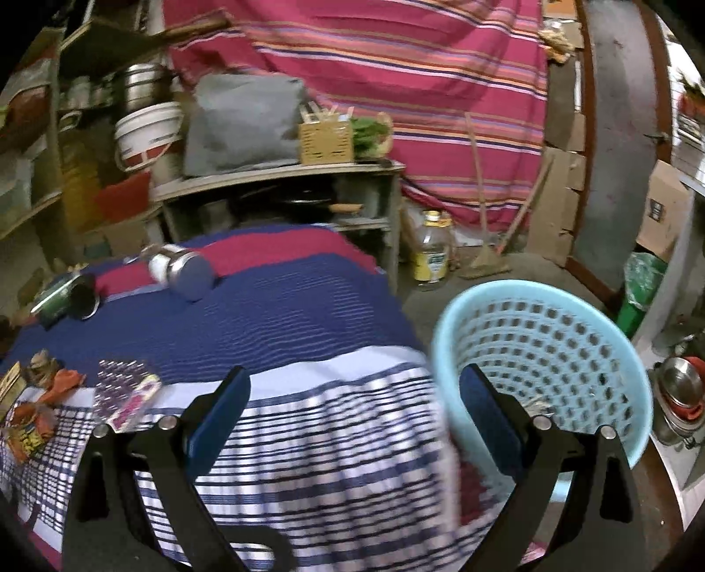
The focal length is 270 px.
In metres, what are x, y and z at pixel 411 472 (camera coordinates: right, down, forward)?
(0.034, 0.106, 0.129)

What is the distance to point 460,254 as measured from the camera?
1.329 meters

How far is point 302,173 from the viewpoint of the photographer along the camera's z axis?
69.6 cm

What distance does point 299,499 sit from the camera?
0.121 m

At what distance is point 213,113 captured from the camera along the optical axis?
0.643 meters

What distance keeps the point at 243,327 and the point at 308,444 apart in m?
0.143

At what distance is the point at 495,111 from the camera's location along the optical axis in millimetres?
1013

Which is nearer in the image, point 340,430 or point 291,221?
point 340,430

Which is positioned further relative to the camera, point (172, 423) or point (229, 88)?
point (229, 88)

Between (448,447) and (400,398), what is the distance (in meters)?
0.049

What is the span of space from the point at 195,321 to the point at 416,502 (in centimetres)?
26.8

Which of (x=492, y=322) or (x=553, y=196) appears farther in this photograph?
(x=553, y=196)

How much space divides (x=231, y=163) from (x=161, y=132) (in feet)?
1.165

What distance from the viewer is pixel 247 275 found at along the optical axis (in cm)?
32.8

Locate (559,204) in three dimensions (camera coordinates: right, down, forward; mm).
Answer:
(1215, -500, 1207)

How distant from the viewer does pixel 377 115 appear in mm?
880

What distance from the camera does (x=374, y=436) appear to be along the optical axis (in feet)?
0.497

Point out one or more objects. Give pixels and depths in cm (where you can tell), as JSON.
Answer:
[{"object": "oil bottle", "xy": [432, 251], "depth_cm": 108.4}, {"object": "light blue basket", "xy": [551, 352], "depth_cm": 28.6}, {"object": "green bin", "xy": [639, 286]}]
